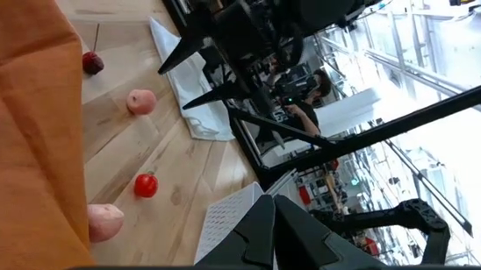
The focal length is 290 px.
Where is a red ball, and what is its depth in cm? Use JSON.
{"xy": [93, 64], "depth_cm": 29.9}
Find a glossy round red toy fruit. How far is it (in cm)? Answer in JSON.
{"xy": [146, 188], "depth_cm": 30.1}
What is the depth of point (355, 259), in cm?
5.9
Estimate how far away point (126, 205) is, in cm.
28.4
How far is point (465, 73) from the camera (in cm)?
320.3
